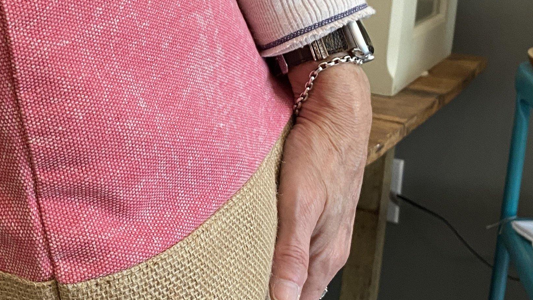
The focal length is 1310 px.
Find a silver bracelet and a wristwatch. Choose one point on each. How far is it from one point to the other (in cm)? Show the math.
Silver bracelet: at (321, 70), depth ≈ 94.7 cm
Wristwatch: at (327, 48), depth ≈ 94.8 cm
Difference across the image ≈ 1.6 cm
Depth difference = 94.8 − 94.7 = 0.1 cm
Distance = √(difference across the image² + depth difference²) = √(1.6² + 0.1²) = 1.6 cm
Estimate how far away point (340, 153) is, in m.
0.925
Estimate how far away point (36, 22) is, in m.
0.727
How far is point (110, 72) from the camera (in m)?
0.746
